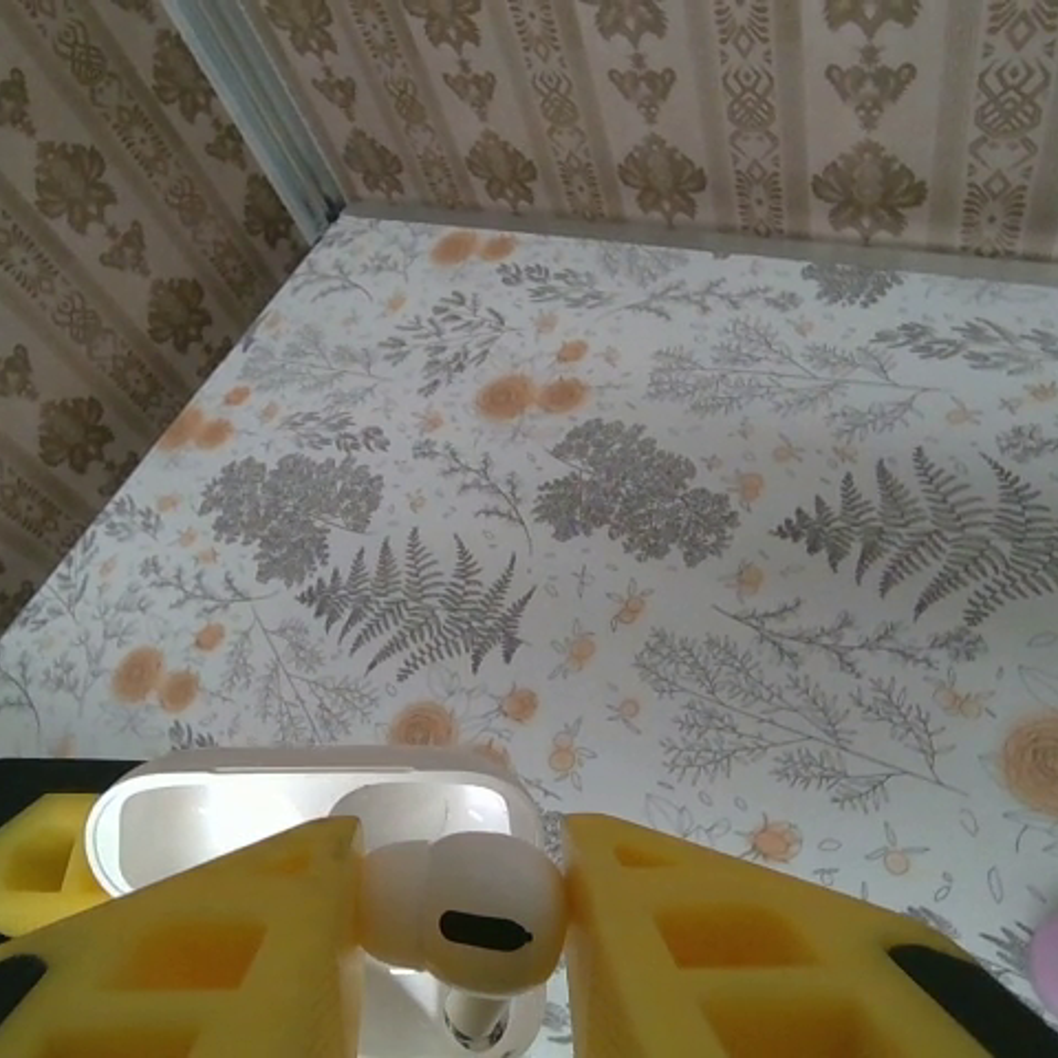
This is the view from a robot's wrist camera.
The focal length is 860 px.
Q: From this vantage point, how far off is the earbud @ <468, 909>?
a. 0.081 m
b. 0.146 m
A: a. 0.081 m
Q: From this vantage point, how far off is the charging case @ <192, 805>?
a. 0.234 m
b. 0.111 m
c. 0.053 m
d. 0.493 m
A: b. 0.111 m
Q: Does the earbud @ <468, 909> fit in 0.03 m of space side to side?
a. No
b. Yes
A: b. Yes
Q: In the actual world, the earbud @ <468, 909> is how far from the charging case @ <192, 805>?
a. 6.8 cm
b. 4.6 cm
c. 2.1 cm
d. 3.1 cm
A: b. 4.6 cm
